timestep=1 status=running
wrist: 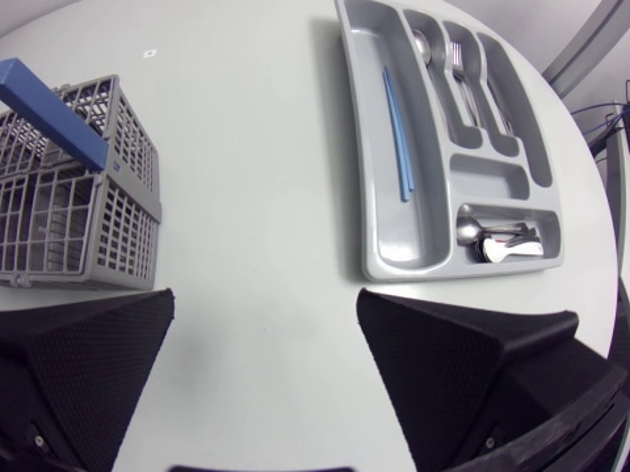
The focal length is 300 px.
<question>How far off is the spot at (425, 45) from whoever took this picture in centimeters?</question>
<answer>34.3</answer>
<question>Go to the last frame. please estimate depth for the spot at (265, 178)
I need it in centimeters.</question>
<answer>28.0</answer>
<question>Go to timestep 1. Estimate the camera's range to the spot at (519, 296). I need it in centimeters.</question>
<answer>29.4</answer>
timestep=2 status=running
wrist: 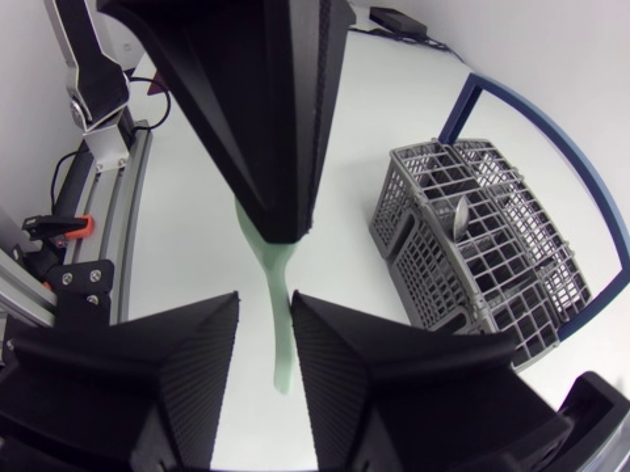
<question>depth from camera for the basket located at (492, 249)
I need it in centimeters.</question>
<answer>20.9</answer>
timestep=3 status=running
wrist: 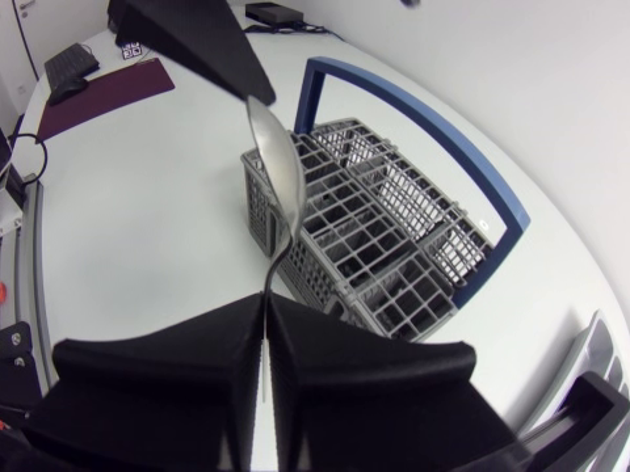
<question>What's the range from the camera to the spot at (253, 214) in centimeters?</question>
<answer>31.4</answer>
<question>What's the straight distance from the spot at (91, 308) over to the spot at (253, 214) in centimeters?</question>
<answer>22.5</answer>
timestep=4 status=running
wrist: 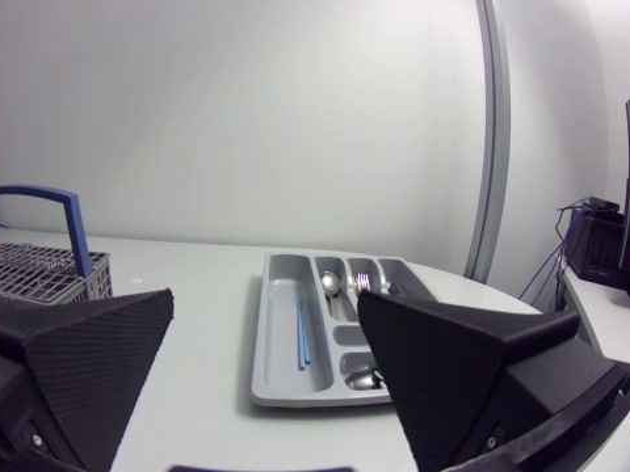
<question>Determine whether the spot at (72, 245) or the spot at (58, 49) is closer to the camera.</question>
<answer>spot at (72, 245)</answer>
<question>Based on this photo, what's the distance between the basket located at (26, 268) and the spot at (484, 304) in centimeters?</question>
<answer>76.4</answer>
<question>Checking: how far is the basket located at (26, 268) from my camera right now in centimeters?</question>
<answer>22.4</answer>
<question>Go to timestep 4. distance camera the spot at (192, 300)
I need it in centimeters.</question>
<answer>46.7</answer>
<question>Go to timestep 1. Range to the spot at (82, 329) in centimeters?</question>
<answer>5.0</answer>
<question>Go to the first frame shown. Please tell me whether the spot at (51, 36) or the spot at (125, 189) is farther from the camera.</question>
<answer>spot at (51, 36)</answer>
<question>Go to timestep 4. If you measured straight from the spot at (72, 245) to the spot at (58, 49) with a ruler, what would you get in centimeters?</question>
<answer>84.0</answer>
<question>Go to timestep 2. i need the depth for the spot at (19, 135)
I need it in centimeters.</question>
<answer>86.7</answer>
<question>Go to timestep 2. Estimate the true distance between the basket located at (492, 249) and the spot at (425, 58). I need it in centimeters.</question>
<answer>77.1</answer>
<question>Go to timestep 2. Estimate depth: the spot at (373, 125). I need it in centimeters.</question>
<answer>48.9</answer>
